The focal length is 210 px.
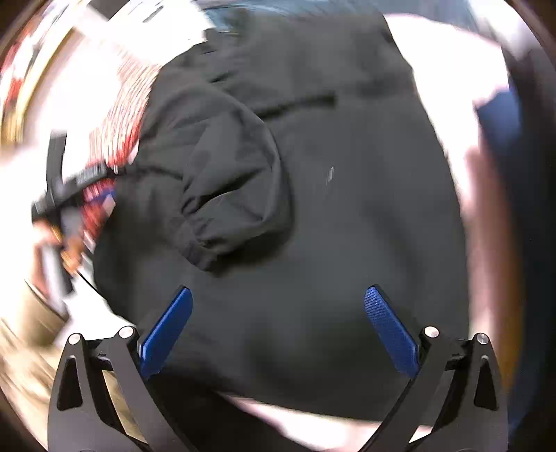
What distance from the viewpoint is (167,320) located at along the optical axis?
81 mm

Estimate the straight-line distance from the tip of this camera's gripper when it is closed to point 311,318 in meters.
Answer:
0.093

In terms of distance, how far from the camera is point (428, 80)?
0.179m

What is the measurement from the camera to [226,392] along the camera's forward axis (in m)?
0.217

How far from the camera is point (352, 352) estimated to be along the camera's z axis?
6.79 inches

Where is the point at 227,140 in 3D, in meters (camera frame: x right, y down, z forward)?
(-0.066, -0.113, 0.264)

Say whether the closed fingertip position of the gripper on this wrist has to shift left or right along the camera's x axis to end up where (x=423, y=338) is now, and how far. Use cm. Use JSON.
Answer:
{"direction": "right", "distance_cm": 5.5}

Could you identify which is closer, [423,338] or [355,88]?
[423,338]

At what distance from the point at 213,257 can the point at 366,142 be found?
0.217m

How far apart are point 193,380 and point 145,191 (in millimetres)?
315

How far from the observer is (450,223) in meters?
0.156

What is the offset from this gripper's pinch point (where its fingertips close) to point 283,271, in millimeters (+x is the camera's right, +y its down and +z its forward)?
(5, 10, 90)

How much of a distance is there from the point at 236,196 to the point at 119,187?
11.14 inches

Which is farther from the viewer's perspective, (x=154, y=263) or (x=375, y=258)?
(x=154, y=263)

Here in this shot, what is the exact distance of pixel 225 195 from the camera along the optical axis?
0.257 metres

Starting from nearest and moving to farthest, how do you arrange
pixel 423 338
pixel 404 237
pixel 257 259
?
pixel 423 338
pixel 404 237
pixel 257 259

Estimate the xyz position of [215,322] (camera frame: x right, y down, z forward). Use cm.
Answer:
(-7.6, 11.9, 24.0)

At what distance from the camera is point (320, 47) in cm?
22.3

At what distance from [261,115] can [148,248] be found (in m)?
0.270

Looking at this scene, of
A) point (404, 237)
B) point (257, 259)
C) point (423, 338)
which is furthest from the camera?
point (257, 259)

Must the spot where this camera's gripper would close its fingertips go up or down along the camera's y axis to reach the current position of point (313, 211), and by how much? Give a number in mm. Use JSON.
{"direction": "up", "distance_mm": 52}

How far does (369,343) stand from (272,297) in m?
0.111

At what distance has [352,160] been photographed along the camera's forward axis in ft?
0.673

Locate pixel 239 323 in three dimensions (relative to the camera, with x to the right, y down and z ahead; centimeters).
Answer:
(-4.4, 11.2, 22.8)

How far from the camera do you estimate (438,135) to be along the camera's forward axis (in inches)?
6.79

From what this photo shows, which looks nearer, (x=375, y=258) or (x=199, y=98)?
(x=375, y=258)

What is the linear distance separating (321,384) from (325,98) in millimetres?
322
